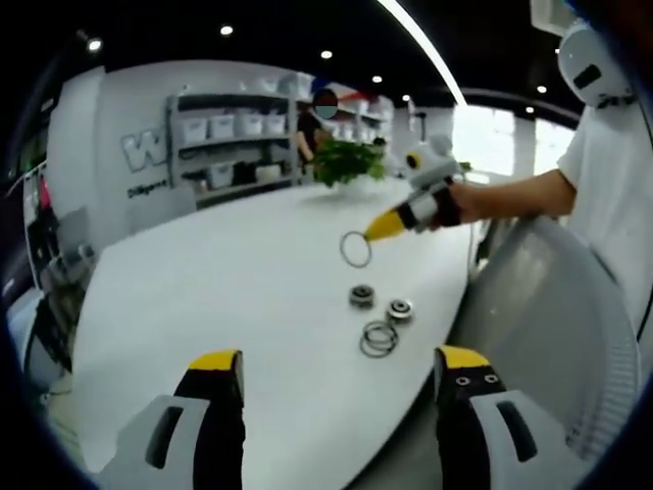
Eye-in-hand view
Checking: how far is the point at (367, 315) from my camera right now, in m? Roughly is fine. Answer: ~0.31 meters
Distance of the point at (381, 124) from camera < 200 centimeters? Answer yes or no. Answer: no
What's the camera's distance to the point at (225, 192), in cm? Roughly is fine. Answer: ~210 centimeters
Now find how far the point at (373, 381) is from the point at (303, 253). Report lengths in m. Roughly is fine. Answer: ~0.35 meters
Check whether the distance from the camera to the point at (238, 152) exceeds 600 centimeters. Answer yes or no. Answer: no
